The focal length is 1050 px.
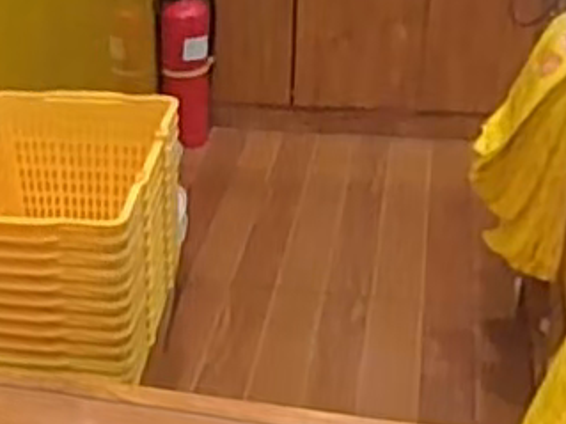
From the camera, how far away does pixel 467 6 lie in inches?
109.24

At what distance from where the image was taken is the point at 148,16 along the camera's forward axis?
268.6cm

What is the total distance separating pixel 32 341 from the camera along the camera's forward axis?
135.5 centimetres

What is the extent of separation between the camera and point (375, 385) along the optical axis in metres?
2.00

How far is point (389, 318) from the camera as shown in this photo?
2.17 meters

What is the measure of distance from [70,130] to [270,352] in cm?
65.4

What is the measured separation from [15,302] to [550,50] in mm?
880

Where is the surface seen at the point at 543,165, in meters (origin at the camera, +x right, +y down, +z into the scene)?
(0.358, -0.063, 1.597)

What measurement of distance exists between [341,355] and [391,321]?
0.15 m

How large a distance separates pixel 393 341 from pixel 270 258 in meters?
0.37

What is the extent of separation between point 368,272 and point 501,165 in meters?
0.73

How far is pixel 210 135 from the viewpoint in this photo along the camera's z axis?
2.85m

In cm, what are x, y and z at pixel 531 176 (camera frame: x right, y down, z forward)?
(34.3, -4.8, 160.3)

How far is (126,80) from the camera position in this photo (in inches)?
105.74

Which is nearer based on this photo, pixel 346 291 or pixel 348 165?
pixel 346 291

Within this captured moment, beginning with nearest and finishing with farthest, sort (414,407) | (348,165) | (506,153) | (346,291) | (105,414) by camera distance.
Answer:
(105,414)
(506,153)
(414,407)
(346,291)
(348,165)

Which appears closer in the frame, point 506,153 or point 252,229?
point 506,153

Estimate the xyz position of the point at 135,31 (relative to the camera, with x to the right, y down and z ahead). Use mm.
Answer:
(-376, -464, 2679)

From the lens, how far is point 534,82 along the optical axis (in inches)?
63.99

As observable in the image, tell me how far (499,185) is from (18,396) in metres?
1.05

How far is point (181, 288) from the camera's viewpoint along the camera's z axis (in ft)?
7.24

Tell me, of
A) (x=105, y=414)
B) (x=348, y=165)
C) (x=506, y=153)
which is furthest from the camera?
(x=348, y=165)

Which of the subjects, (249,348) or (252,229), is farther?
(252,229)
